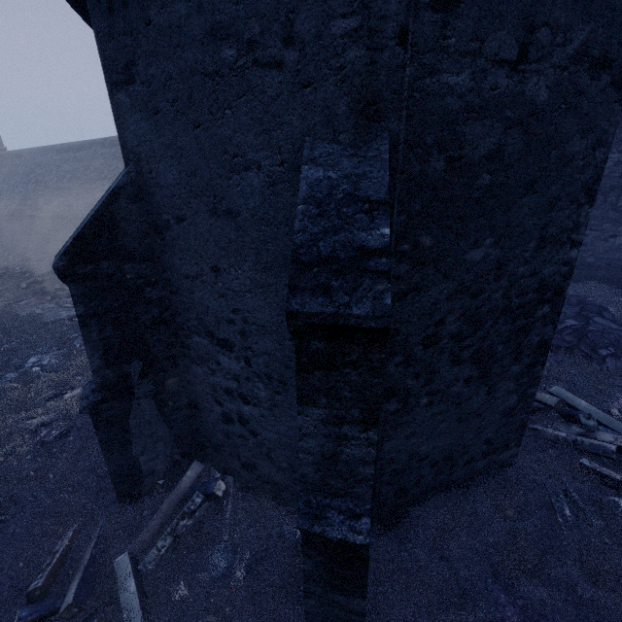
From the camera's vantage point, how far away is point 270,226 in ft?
10.2

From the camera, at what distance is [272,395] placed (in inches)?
156

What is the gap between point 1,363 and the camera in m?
8.84

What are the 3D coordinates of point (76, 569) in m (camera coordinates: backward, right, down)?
(-4.02, -3.03, 3.33)

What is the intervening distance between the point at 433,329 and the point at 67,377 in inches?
361

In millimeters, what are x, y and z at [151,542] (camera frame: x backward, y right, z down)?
(-4238, -2179, 3159)

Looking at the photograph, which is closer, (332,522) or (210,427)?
(332,522)

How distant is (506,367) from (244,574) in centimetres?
446

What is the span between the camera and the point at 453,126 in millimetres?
2703

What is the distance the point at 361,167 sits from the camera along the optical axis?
2.40 m

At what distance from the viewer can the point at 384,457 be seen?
3963 millimetres

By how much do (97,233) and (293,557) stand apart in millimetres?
4831

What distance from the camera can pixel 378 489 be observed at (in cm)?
416

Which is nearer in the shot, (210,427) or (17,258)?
(210,427)

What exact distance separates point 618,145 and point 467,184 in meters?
14.6

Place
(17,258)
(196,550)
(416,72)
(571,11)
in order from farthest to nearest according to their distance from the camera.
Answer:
(17,258) > (196,550) > (571,11) > (416,72)

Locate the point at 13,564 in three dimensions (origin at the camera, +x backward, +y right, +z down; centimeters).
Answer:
(-406, -389, 331)

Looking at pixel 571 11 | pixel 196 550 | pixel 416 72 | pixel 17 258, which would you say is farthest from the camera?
pixel 17 258

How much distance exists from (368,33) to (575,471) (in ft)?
22.5

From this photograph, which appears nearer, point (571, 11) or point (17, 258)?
point (571, 11)

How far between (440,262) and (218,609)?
466 centimetres

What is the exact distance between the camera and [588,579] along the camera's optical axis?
389 cm

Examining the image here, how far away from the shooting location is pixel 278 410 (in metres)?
4.03
